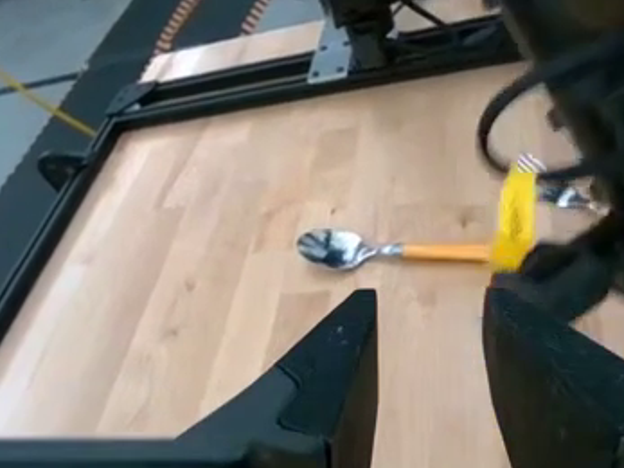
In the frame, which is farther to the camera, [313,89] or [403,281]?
[313,89]

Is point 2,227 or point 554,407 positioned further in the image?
point 2,227

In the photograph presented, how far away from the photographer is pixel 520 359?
3.23 inches

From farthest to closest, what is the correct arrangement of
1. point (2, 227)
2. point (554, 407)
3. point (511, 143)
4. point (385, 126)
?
1. point (2, 227)
2. point (385, 126)
3. point (511, 143)
4. point (554, 407)

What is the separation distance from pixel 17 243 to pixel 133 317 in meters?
1.965

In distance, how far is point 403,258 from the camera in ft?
1.641

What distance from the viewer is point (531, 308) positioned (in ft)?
0.295

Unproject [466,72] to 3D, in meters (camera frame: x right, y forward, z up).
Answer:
(0.173, 0.627, 0.179)

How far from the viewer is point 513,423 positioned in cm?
8.7

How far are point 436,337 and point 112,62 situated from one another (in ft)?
9.719

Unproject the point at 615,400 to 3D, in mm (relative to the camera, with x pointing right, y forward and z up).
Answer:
(33, 60, -18)

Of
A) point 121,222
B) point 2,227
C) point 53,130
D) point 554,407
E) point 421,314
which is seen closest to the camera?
point 554,407

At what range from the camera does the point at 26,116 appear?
2.975 metres

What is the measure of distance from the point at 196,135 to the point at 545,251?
0.568 m

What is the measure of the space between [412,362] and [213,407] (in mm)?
164

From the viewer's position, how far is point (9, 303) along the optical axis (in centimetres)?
64.5

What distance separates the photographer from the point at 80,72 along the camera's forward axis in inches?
120.97

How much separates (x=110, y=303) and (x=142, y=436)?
0.162 m

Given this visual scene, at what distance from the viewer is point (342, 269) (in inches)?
20.34

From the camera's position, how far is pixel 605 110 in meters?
0.215

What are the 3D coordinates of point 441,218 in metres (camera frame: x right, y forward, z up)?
(0.116, 0.510, 0.014)

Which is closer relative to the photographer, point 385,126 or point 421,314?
point 421,314

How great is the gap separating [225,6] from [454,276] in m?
2.845
